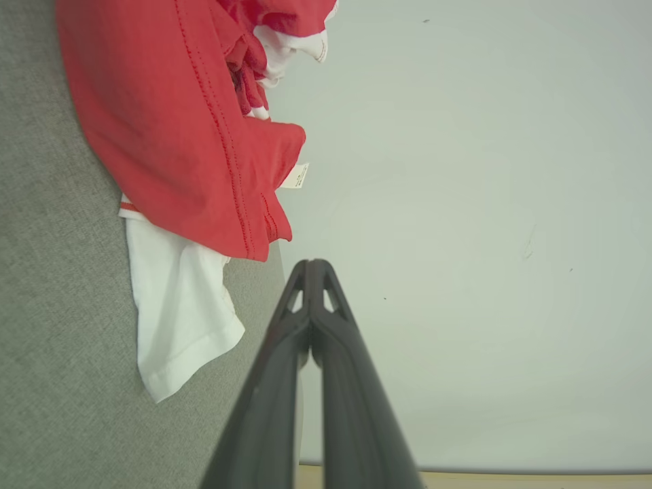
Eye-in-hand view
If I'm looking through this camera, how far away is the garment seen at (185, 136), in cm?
It's 14.9 cm away.
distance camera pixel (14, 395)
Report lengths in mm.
I'd say 118 mm.
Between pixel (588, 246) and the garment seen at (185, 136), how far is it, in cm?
Approximately 79.9 cm.
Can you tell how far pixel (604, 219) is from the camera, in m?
Around 0.644 m.
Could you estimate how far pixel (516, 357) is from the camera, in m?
The depth is 0.794 m.
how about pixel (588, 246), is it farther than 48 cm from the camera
yes
